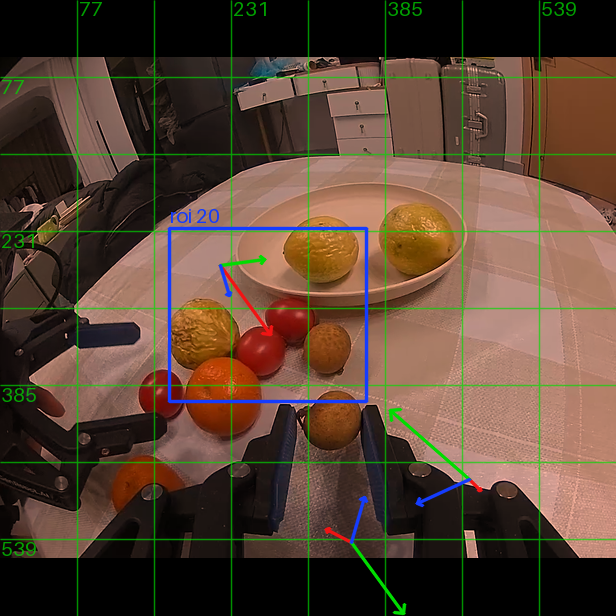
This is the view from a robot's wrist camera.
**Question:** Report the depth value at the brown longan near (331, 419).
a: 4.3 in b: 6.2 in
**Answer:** a: 4.3 in

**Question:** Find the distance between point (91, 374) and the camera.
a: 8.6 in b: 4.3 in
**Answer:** a: 8.6 in

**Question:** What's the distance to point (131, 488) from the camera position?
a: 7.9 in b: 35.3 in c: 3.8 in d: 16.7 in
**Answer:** c: 3.8 in

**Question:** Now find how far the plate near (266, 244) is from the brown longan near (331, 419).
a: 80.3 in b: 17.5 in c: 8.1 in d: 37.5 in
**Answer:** c: 8.1 in

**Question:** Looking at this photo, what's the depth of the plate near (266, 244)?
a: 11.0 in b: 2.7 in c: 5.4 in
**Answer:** a: 11.0 in

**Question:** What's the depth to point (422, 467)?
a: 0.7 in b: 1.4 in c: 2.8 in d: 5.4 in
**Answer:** c: 2.8 in

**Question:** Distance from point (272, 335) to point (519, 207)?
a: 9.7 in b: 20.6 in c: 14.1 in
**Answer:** c: 14.1 in

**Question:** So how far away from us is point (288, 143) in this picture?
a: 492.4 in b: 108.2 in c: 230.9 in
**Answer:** b: 108.2 in

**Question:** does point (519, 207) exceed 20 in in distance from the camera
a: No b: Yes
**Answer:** a: No

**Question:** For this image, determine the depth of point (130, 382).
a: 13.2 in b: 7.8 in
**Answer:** b: 7.8 in

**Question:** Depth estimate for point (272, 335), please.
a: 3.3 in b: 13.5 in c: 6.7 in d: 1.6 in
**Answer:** c: 6.7 in

